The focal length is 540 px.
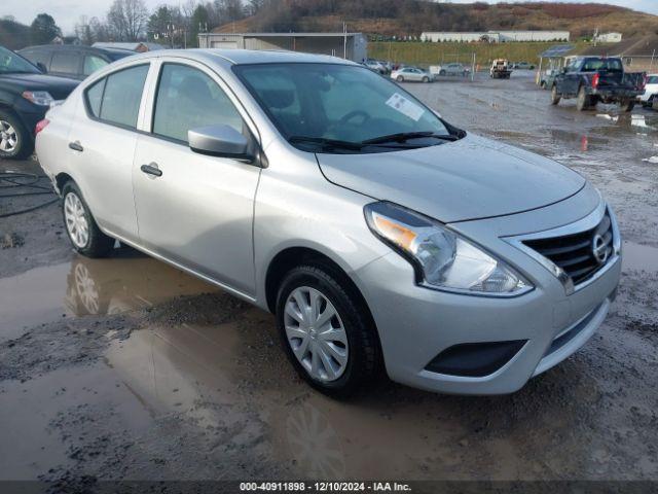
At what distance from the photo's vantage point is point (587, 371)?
3.09 m

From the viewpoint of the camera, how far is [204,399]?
9.30 feet

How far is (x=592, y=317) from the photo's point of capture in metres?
2.81

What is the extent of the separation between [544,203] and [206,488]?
2015 mm

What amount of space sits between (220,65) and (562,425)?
108 inches

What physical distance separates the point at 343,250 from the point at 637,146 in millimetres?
11056

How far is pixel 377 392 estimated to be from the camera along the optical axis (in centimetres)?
289

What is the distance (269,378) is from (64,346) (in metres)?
1.35

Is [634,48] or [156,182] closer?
[156,182]

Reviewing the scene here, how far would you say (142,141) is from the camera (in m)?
3.67

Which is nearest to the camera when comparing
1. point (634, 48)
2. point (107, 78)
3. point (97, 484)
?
point (97, 484)

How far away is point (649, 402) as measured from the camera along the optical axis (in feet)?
9.23

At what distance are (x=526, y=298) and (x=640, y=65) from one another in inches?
1883

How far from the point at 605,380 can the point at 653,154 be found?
8.97m

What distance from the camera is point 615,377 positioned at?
9.96ft

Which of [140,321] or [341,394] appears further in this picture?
[140,321]

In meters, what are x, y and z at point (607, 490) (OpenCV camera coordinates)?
(1.14, 1.00, 2.23)

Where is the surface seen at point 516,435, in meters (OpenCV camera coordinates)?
(0.88, 0.89, 2.56)

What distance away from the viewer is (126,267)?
15.1 feet

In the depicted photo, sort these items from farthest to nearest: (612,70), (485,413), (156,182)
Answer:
(612,70)
(156,182)
(485,413)

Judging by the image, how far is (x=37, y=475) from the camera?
7.59 feet

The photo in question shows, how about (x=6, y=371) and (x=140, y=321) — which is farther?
(x=140, y=321)

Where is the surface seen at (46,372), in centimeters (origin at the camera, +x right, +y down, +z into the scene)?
(-159, 70, 307)
